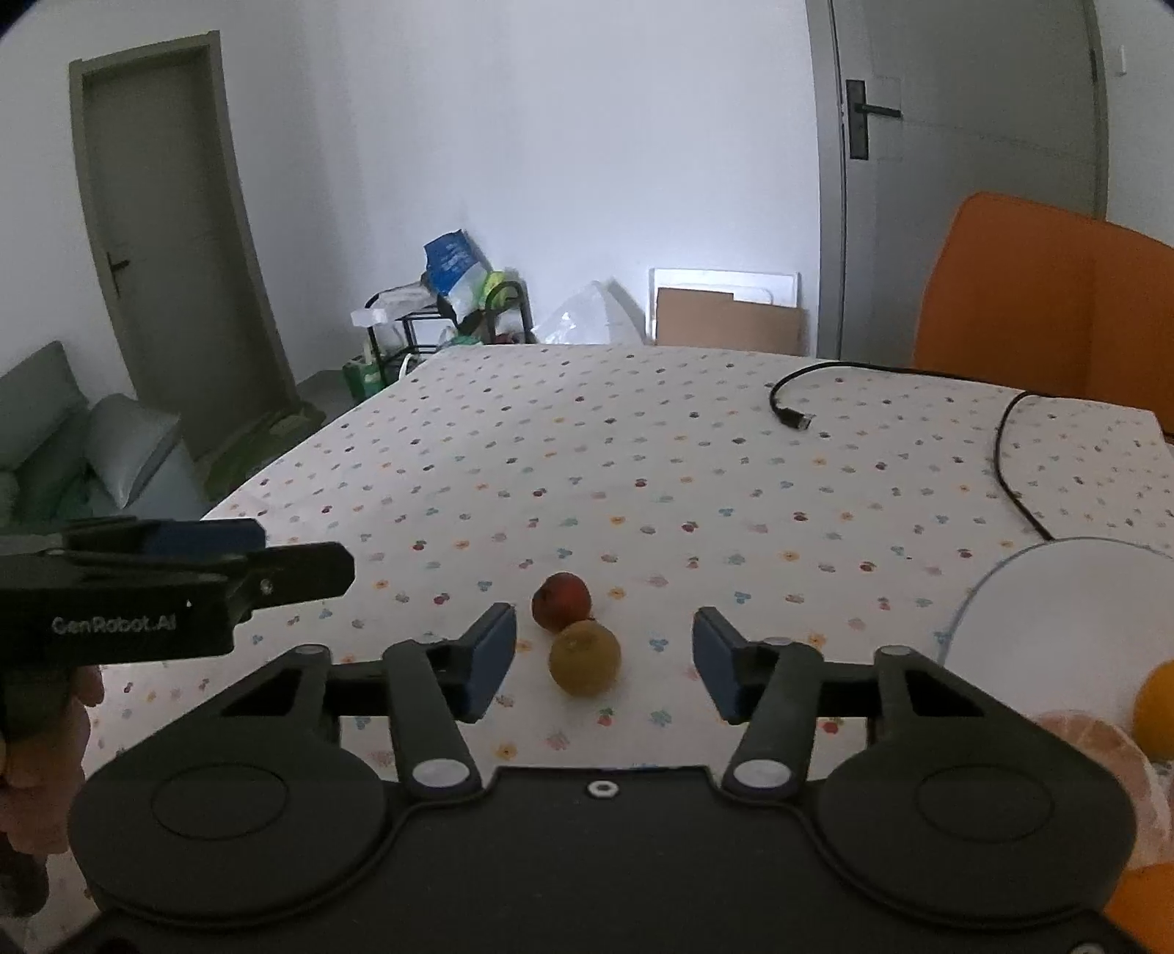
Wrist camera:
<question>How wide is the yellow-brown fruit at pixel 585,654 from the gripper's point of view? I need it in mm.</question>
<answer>28 mm.</answer>
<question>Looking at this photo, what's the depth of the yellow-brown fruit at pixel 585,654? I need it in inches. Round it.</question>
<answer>7 in.</answer>
